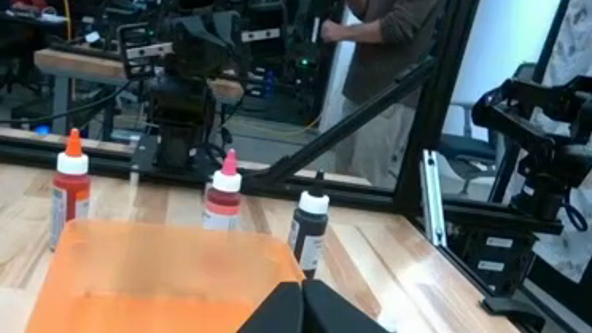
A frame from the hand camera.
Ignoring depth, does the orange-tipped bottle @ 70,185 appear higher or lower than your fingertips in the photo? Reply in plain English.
In the photo, the orange-tipped bottle @ 70,185 appears higher than the fingertips.

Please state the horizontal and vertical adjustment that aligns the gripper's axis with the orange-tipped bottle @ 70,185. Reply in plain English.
Move the gripper 18.7 centimeters left and 8.3 centimeters down.

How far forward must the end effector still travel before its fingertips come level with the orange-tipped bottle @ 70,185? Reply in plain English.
About 37.1 centimeters.

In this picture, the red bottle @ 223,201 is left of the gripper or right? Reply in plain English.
Left!

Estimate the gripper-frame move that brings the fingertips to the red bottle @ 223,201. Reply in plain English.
In the gripper frame, the offset from the fingertips to the red bottle @ 223,201 is 4.5 centimeters left, 10.7 centimeters down and 39.7 centimeters forward.

